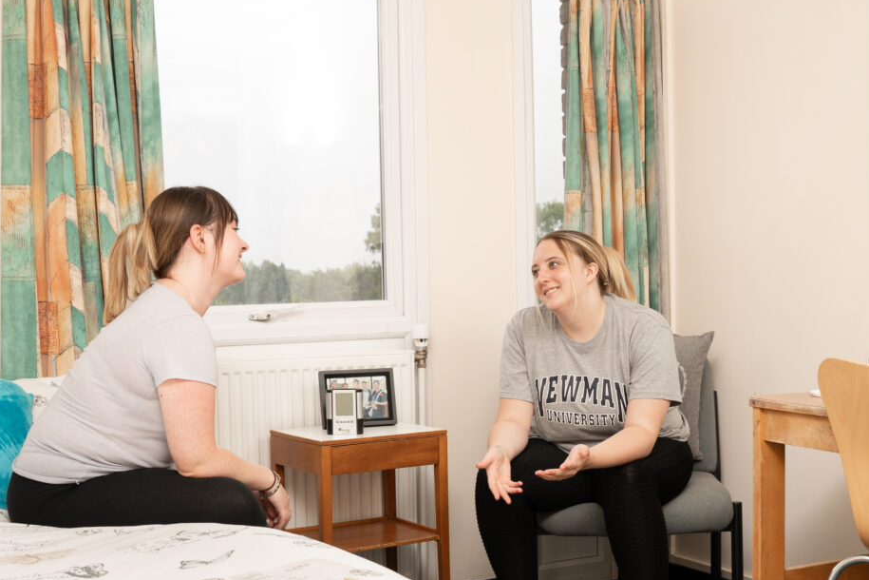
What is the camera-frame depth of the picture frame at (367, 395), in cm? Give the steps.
Edge pixels: (319, 400), (396, 400)
Actual size parallel to the image plane ≈ 23.4 cm
Size in pixels = 396 − 319 = 77 px
Focal length ≈ 1130 px
Depth = focal length × actual size / size in pixels = 1130 × 23.4 / 77 = 343.4 cm
